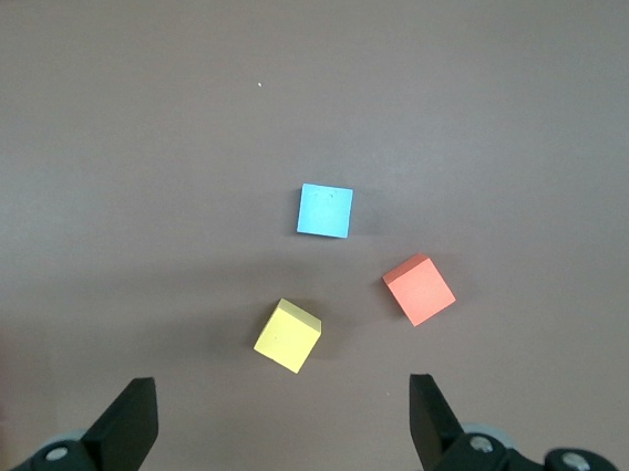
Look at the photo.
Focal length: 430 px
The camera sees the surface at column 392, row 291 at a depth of 21.0 inches.
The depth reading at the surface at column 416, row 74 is 22.1 inches.
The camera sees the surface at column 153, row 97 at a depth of 22.3 inches.
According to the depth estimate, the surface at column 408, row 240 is 22.6 inches from the camera.
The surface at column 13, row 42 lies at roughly 22.3 inches from the camera.
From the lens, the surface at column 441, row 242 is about 22.6 inches away.
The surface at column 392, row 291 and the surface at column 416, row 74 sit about 11.3 inches from each other.
